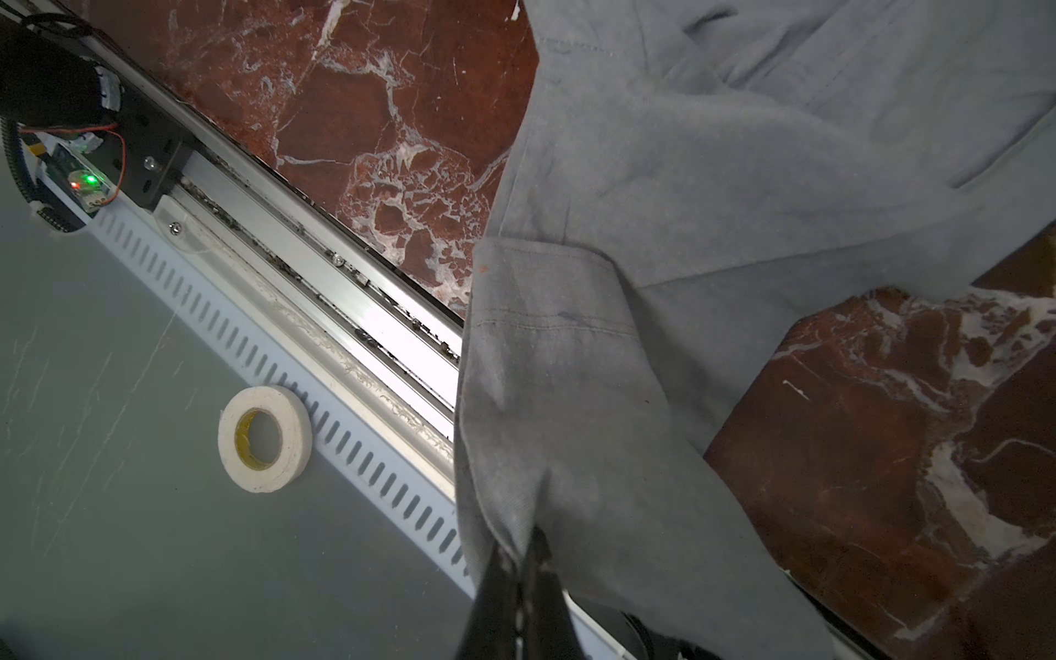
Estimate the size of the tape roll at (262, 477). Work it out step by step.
True size ≈ 7.2 cm
Edge pixels: (265, 386), (265, 491)
Size in the image = 491 − 386 = 105 px
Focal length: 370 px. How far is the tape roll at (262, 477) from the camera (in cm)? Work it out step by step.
Distance = focal length × true size / size in the image = 370 × 7.2 / 105 = 25.4 cm
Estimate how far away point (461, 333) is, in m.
0.255
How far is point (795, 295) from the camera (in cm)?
21.2
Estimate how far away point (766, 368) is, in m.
0.216
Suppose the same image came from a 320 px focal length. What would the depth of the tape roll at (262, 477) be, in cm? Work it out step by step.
Distance = focal length × true size / size in the image = 320 × 7.2 / 105 = 21.9 cm
